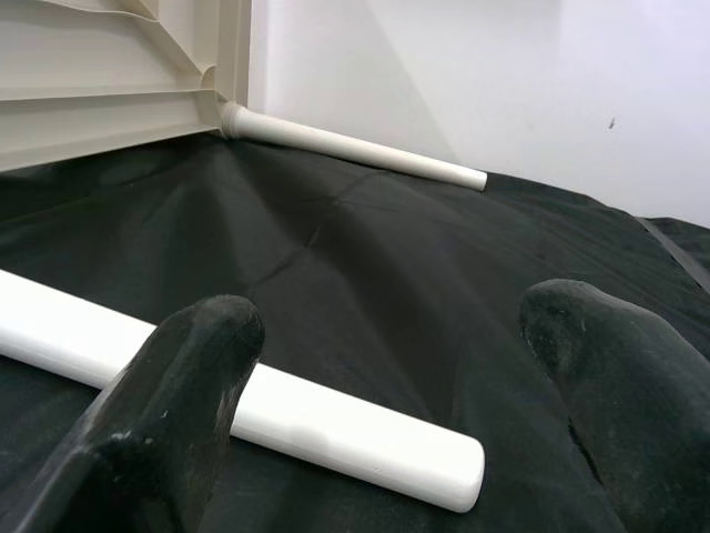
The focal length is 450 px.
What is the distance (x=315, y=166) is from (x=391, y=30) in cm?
21.6

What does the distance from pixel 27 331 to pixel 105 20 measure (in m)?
0.333

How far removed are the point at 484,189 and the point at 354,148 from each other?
0.197 metres

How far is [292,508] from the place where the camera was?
0.592 ft

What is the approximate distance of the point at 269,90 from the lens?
25.89 inches

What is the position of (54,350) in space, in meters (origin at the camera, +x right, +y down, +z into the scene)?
(-0.133, 0.039, 0.198)

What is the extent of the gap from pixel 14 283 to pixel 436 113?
55.0cm

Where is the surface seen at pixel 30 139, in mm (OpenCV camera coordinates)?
(-262, -99, 360)

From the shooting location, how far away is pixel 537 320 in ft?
0.312

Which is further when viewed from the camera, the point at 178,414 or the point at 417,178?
the point at 417,178

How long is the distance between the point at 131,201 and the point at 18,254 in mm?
117

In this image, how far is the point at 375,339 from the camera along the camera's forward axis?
287mm

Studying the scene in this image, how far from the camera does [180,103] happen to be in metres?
0.540

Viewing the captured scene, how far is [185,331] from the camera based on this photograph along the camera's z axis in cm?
7.6

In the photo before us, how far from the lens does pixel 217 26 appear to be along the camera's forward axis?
1.860ft

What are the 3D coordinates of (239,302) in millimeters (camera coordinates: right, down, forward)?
(-24, 9, 94)

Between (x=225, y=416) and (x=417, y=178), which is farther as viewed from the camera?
(x=417, y=178)

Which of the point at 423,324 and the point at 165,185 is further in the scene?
the point at 165,185

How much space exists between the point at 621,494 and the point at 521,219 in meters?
0.517

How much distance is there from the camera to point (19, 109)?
1.148ft

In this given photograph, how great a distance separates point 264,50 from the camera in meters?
0.636

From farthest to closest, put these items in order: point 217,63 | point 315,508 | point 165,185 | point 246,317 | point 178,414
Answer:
point 217,63, point 165,185, point 315,508, point 246,317, point 178,414

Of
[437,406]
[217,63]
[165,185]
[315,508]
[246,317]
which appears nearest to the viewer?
[246,317]
